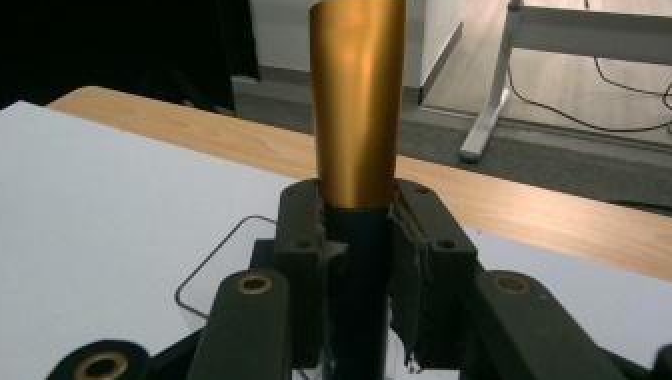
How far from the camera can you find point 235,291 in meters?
0.068

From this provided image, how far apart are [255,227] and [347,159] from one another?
13.7cm

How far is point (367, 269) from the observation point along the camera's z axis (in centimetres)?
9.5

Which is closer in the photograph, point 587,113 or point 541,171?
point 541,171

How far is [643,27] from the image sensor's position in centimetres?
141.1

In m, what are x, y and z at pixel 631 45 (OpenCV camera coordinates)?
(0.948, -0.467, 1.452)

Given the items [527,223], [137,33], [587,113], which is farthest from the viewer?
[587,113]

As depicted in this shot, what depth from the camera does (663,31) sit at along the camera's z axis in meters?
1.400

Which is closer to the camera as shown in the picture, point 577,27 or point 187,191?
point 187,191

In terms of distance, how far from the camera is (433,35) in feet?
6.030

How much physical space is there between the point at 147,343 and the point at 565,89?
2013mm

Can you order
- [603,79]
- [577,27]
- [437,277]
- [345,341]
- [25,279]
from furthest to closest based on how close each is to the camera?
1. [603,79]
2. [577,27]
3. [25,279]
4. [345,341]
5. [437,277]

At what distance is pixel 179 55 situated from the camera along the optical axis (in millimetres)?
1463

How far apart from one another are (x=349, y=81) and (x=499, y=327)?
53mm

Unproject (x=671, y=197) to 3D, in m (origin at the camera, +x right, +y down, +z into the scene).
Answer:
(1.017, 0.022, 1.369)

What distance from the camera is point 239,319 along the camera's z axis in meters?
0.062

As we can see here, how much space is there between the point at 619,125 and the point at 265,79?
4.868ft

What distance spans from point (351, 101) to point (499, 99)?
5.697 ft

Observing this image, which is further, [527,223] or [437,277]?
[527,223]

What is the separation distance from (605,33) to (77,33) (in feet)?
5.290

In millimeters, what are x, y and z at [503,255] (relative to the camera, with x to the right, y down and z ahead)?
(125, 49, 332)

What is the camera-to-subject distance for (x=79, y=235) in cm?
36.2

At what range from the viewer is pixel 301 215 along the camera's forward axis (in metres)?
0.089
